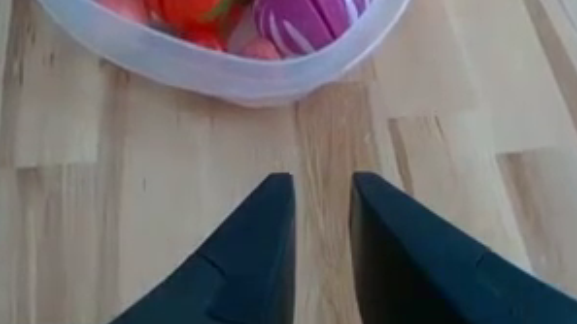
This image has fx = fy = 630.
**How much distance separates the camera from the surface at 269,20 in inches? Reply in plain English.**
Along the camera's viewing axis, the surface at 269,20 is 11.0 inches out.

**How much is the distance from the surface at 418,163 to the surface at 226,55 in inches? Reply in plain English.**
The vector from the surface at 418,163 to the surface at 226,55 has a length of 3.9 inches.

**Estimate the camera's range to the surface at 537,105. In inches, please. Reply in plain English.**
Seen from the camera, the surface at 537,105 lies at a depth of 12.2 inches.

**Say how far the surface at 269,20 is from the surface at 129,293. In inches, please. Reply in plain English.**
A string stretched from the surface at 269,20 to the surface at 129,293 would measure 5.1 inches.

**What distance is the surface at 218,28 from the camera at in inches? Reply in plain English.**
Judging by eye, the surface at 218,28 is 11.5 inches from the camera.

**Taking depth into account, what's the distance between the surface at 537,105 and the surface at 218,28 in inches? Reply in plain English.**
The direct distance between the surface at 537,105 and the surface at 218,28 works out to 6.3 inches.

**what is distance of the surface at 24,132 to the camera
In inches, please. Reply in plain English.**
Measured from the camera, the surface at 24,132 is 10.9 inches away.

**Tell me how far into the scene the surface at 129,293 sits, measured from the camera. In inches, please. Reply in plain English.**
The surface at 129,293 sits 10.0 inches from the camera.

